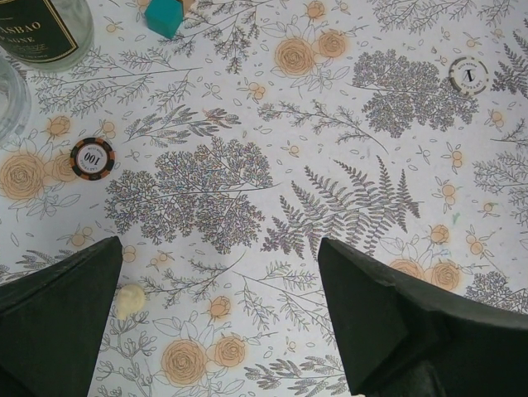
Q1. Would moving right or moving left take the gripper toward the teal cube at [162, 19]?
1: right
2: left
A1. 2

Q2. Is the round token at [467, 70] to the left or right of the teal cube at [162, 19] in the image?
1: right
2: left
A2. 1

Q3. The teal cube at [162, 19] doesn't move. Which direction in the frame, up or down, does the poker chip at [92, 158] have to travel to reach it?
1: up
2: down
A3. 1

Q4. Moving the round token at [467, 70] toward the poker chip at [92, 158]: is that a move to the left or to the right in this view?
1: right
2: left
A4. 2

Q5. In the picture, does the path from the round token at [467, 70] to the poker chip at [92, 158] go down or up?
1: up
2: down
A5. 2

